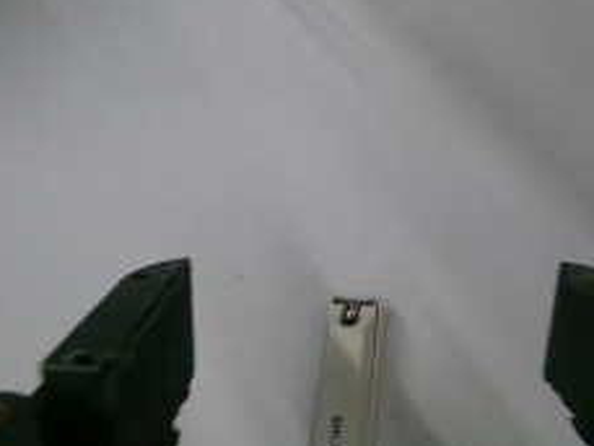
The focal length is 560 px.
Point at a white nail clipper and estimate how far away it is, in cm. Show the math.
Pixel: (346, 436)
Edge pixels: (313, 430), (375, 434)
Apparent size = √((375 − 313)² + (434 − 430)²) = 62 px
Physical size ≈ 1.5 cm
Depth = focal length × physical size ÷ apparent size = 560 × 1.5 ÷ 62 = 13.5 cm
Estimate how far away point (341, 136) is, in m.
0.17
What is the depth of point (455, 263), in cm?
14.4
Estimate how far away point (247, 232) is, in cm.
15.8
